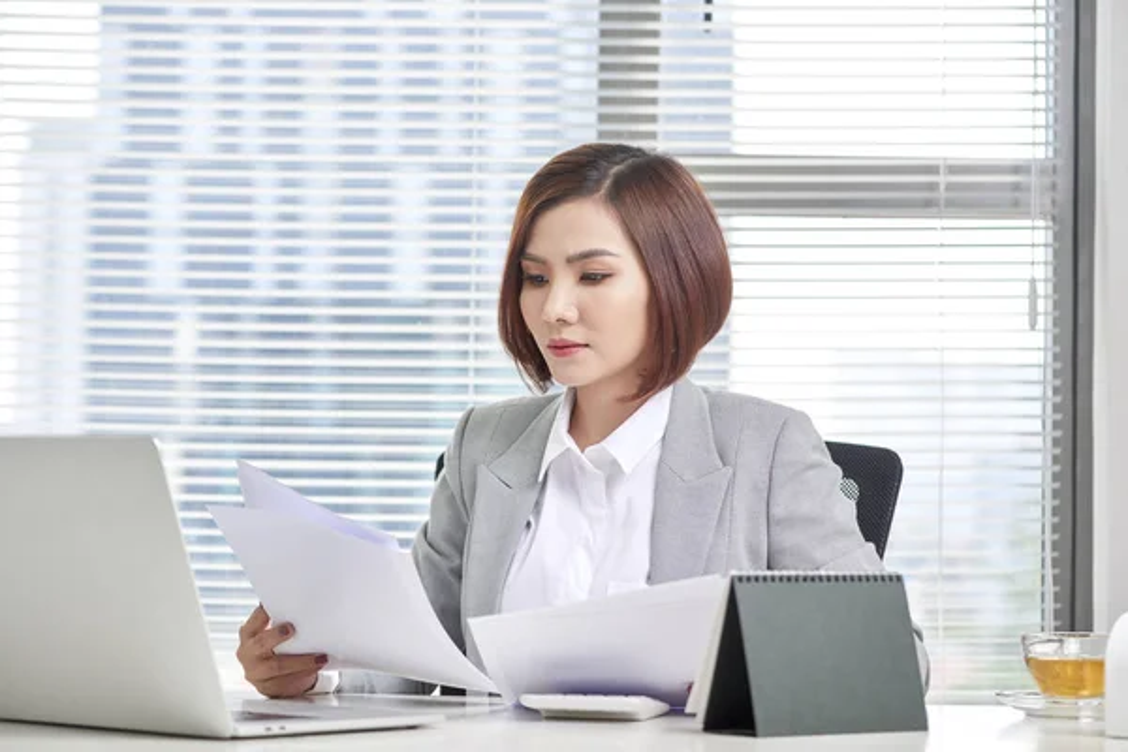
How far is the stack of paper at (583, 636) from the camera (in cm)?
242.2
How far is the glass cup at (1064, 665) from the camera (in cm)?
252.2
